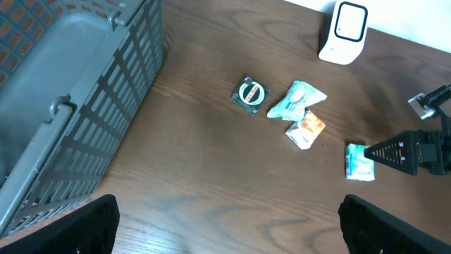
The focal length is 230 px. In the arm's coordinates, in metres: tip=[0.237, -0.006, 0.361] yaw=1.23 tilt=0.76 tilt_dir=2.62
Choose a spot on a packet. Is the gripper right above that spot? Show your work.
Packet: at (304, 96)
Spot straight below the gripper: (194, 198)
Offset right in the image: about 0.225 m
Offset up in the image: about 0.211 m
Image right, in the arm's axes = (cos(yaw), sin(yaw)) = (cos(1.23), sin(1.23)) = (0.334, 0.942)
Image up, in the arm's axes = (-sin(yaw), cos(yaw)) = (-0.942, 0.334)
Move = offset right * image right + offset up * image up = 0.225 * (0.334, 0.942) + 0.211 * (-0.942, 0.334) = (-0.124, 0.282) m
New position = tip + move = (0.237, -0.006) + (-0.124, 0.282) = (0.113, 0.276) m
Length of the move = sqrt((-0.124)^2 + 0.282^2) = 0.308 m
Lined up (within 0.02 m)? 0.308 >= 0.02, so no
